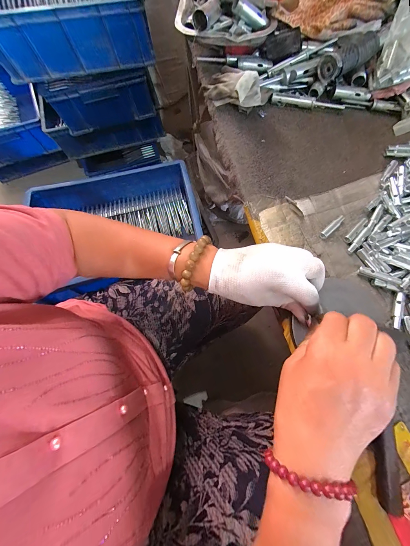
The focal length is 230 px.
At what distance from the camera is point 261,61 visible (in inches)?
15.58

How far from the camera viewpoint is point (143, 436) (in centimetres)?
30.0

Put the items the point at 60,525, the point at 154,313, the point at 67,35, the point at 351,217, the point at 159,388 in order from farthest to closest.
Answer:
the point at 67,35, the point at 154,313, the point at 159,388, the point at 351,217, the point at 60,525

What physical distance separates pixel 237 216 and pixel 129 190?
1.532 ft

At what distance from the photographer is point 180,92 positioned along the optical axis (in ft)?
3.586

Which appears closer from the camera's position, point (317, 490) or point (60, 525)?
point (317, 490)

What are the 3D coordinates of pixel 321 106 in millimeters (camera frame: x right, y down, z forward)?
(221, -317, 382)

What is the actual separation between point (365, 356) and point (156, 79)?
1335 mm

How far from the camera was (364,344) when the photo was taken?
18.9 cm

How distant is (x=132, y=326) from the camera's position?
42.8 cm

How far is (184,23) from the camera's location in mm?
382

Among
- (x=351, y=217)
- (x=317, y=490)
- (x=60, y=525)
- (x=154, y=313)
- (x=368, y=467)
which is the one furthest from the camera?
(x=154, y=313)

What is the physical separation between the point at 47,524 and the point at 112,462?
6.0 centimetres

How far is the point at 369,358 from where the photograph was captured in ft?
0.602

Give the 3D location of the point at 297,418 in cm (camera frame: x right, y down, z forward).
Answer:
(7.5, 11.4, 18.7)

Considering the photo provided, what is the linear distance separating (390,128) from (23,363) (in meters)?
0.632

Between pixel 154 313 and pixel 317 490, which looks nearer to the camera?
pixel 317 490

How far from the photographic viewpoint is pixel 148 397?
1.176 ft

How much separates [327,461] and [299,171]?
0.363m

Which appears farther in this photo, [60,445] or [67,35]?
[67,35]

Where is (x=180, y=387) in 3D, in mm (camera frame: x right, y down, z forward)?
(-77, 386, 831)

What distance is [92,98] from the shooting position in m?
0.653

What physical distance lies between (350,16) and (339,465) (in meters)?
0.653
